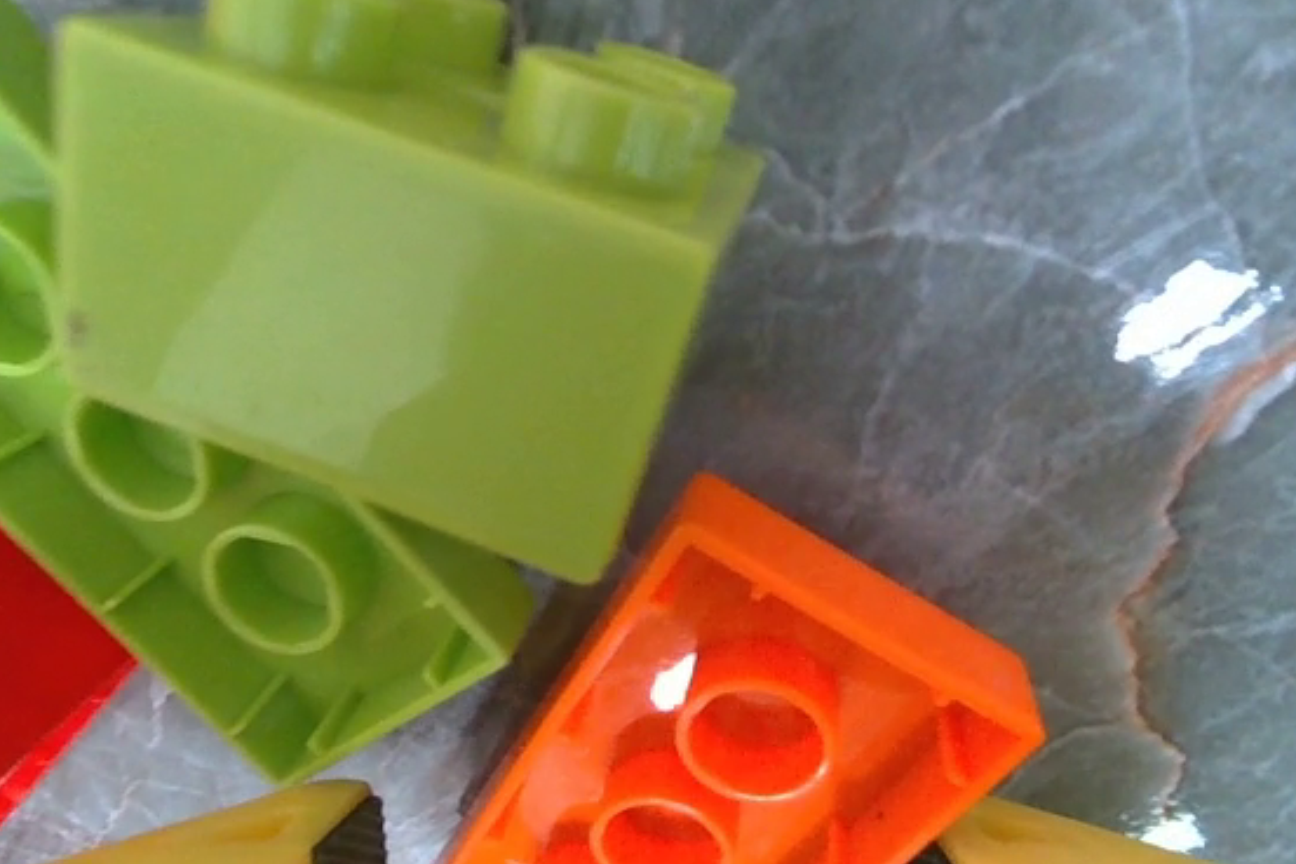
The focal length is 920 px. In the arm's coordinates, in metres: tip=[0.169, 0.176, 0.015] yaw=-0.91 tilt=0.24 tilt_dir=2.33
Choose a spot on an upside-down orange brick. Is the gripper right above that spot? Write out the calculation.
Upside-down orange brick: at (747, 825)
Going straight down, the gripper lands at: (630, 821)
Error right in the picture ≈ 0.012 m
Error up in the picture ≈ 0.006 m
Picture right, in the arm's axes = (cos(yaw), sin(yaw)) = (cos(-0.91), sin(-0.91)) = (0.614, -0.790)
Picture up, in the arm's axes = (-sin(yaw), cos(yaw)) = (0.790, 0.614)
Move = error right * picture right + error up * picture up = 0.012 * (0.614, -0.790) + 0.006 * (0.790, 0.614) = (0.012, -0.006) m
New position = tip + move = (0.169, 0.176) + (0.012, -0.006) = (0.181, 0.170) m
Distance to move = sqrt(0.012^2 + (-0.006)^2) = 0.013 m
Lined up (within 0.02 m)? 0.013 < 0.02, so yes
